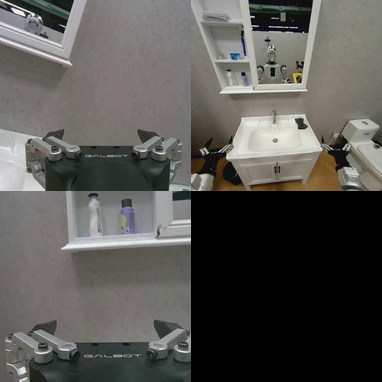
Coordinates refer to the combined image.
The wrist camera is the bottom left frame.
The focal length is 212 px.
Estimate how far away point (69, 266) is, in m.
0.625
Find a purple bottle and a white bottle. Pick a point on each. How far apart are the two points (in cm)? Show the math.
Purple bottle: at (127, 216), depth ~ 54.5 cm
White bottle: at (94, 215), depth ~ 53.8 cm
Difference in the image plane ~ 8.5 cm
Depth difference = 54.5 - 53.8 = 0.7 cm
Distance = sqrt(difference in the image plane**2 + depth difference**2) = sqrt(8.5**2 + 0.7**2) = 8.5 cm
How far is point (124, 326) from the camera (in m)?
0.621
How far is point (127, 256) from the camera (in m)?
0.601
